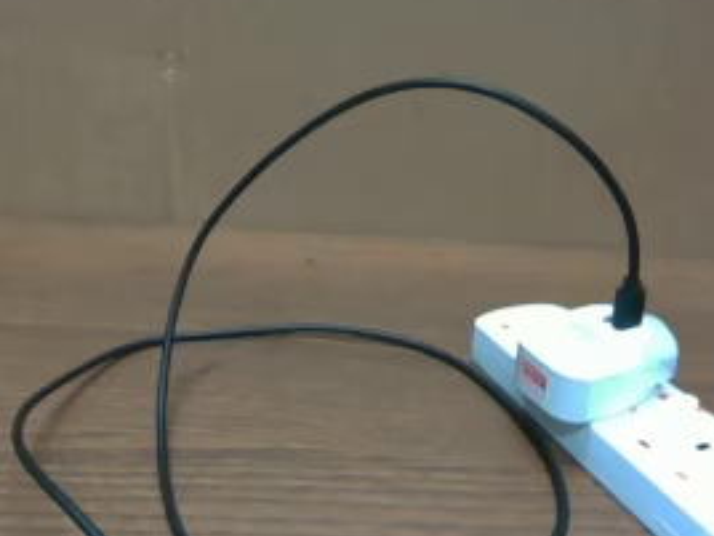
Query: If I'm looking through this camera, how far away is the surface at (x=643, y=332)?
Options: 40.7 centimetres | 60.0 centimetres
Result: 40.7 centimetres
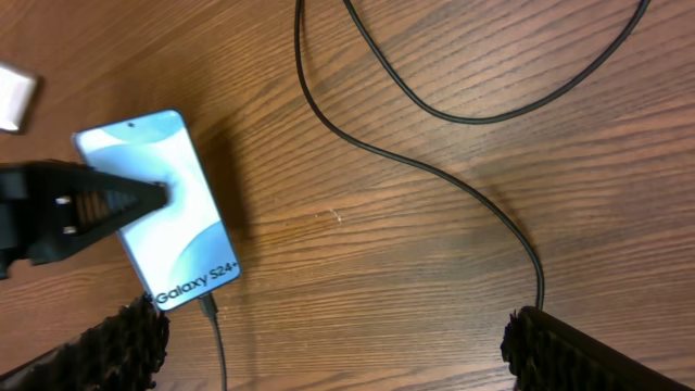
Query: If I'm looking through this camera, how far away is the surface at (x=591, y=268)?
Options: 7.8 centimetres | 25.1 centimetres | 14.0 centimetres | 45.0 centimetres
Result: 25.1 centimetres
